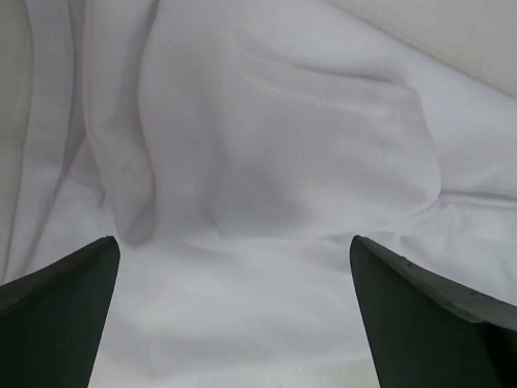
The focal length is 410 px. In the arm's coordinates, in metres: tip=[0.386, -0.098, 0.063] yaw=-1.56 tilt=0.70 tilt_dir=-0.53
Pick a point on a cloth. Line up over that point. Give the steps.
Cloth: at (263, 130)
Where the gripper would land: (190, 205)
Offset right in the image ≈ 0.037 m
Offset up in the image ≈ 0.034 m
Image right, in the arm's axes = (cos(yaw), sin(yaw)) = (cos(-1.56), sin(-1.56)) = (0.011, -1.000)
Image up, in the arm's axes = (-sin(yaw), cos(yaw)) = (1.000, 0.011)
Move = offset right × image right + offset up × image up = 0.037 × (0.011, -1.000) + 0.034 × (1.000, 0.011) = (0.034, -0.037) m
New position = tip + move = (0.386, -0.098) + (0.034, -0.037) = (0.420, -0.135) m
Distance to move = √(0.034² + (-0.037)²) = 0.050 m
Lined up to begin with (within 0.02 m)? 0.050 ≥ 0.02, so no
